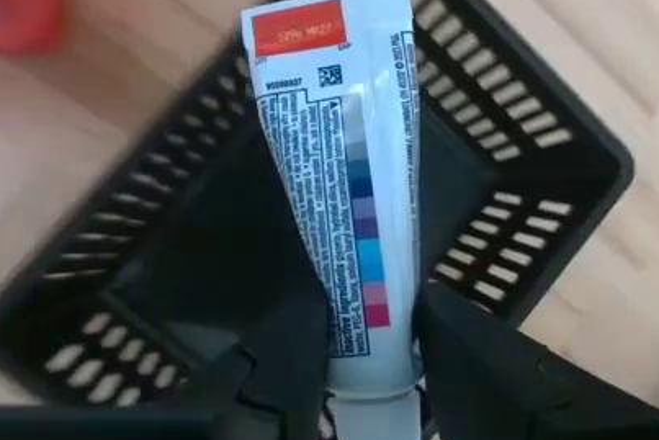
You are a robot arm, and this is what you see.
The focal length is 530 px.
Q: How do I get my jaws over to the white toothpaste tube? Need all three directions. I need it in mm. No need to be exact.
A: Estimate: 11 mm to the left, 50 mm up and 9 mm forward.
